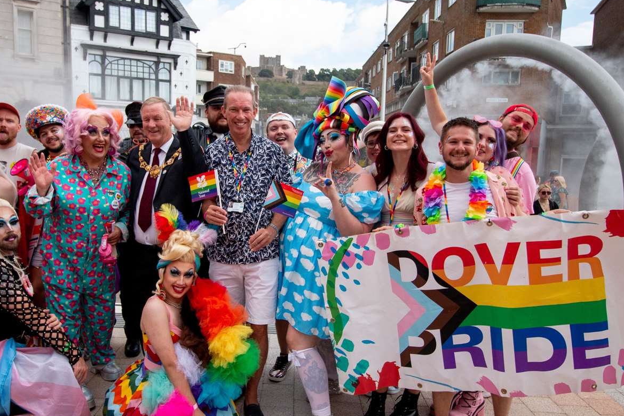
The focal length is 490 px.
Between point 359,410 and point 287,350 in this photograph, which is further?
point 287,350

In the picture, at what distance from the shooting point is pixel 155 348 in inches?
108

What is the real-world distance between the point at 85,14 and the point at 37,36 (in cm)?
724

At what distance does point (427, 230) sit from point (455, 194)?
0.27 m

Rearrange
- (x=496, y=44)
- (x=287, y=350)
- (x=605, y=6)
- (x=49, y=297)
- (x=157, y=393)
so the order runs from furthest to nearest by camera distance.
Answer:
(x=605, y=6) > (x=496, y=44) > (x=287, y=350) > (x=49, y=297) > (x=157, y=393)

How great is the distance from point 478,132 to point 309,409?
2203mm

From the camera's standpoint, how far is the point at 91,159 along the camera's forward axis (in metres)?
3.38

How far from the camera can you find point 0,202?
9.11 feet

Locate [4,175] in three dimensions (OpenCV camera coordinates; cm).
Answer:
(-222, -24, 331)

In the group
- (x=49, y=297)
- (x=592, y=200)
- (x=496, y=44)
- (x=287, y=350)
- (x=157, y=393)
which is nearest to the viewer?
(x=157, y=393)

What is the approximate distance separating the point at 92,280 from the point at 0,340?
2.38 feet

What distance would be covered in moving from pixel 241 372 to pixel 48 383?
1.15 m

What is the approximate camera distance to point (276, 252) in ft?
10.7

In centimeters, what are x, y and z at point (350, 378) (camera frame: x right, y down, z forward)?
(22, 99, 284)

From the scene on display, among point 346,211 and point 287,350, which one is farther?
point 287,350

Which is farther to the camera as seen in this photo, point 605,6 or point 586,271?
point 605,6

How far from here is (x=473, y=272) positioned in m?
2.75

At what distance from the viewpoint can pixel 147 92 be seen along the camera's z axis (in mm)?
26562

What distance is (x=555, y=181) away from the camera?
9.22m

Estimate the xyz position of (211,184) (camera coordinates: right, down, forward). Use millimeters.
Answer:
(-665, -155, 3151)

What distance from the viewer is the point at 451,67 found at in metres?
7.84

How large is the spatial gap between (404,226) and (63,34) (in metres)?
21.3

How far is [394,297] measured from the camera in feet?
9.26
